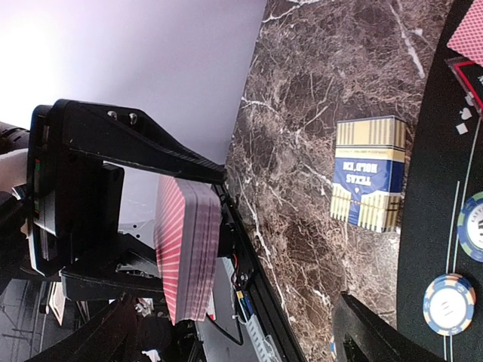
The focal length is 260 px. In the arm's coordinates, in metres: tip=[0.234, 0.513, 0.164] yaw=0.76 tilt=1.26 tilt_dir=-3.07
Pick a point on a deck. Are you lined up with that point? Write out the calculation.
Deck: pixel (189, 250)
Spot straight below the gripper: (422, 266)
Offset right in the image: about -0.004 m
Offset up in the image: about 0.026 m
Image right, in the arm's axes = (cos(yaw), sin(yaw)) = (cos(0.76), sin(0.76)) = (0.725, 0.689)
Image up, in the arm's axes = (-sin(yaw), cos(yaw)) = (-0.689, 0.725)
Move = offset right * image right + offset up * image up = -0.004 * (0.725, 0.689) + 0.026 * (-0.689, 0.725) = (-0.021, 0.016) m
Goal = tip + move = (0.234, 0.513) + (-0.021, 0.016) = (0.213, 0.529) m
Length of the move = sqrt((-0.021)^2 + 0.016^2) = 0.026 m
Lined up (within 0.02 m)? 0.026 >= 0.02, so no
